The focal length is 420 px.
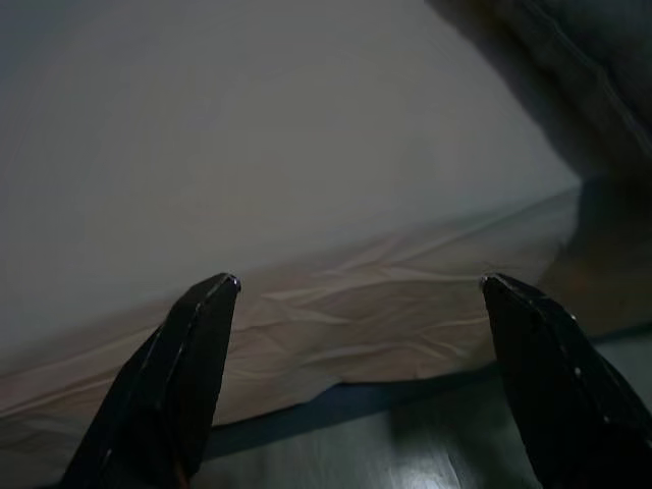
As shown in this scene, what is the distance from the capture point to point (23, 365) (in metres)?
0.245

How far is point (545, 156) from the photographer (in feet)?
0.950

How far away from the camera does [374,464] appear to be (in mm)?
581

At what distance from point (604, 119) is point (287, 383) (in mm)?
279

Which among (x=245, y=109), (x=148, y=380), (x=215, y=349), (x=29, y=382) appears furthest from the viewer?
(x=245, y=109)

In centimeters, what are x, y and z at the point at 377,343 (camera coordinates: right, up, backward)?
(3.7, -8.0, -33.6)

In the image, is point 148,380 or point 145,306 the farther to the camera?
point 145,306

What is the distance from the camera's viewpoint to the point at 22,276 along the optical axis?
268mm

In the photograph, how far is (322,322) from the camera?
0.282 metres

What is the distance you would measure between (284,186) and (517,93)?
19.1 centimetres

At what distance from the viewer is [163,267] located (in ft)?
0.868

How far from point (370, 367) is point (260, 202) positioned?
0.181 meters

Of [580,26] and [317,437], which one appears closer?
[580,26]

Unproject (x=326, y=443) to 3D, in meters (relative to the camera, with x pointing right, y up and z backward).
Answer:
(-0.006, -0.283, -0.596)

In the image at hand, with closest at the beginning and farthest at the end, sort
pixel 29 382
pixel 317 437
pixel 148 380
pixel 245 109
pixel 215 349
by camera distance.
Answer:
pixel 148 380 < pixel 215 349 < pixel 29 382 < pixel 245 109 < pixel 317 437

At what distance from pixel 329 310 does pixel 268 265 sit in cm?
5.1

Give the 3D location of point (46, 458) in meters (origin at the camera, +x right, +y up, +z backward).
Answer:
(-0.203, -0.153, -0.300)

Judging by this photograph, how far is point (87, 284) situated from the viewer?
10.33 inches

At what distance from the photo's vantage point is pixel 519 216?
0.274 m

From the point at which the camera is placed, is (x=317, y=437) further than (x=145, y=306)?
Yes

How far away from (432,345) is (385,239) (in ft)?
0.475

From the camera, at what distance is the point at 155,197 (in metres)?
0.295

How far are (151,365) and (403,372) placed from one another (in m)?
0.358
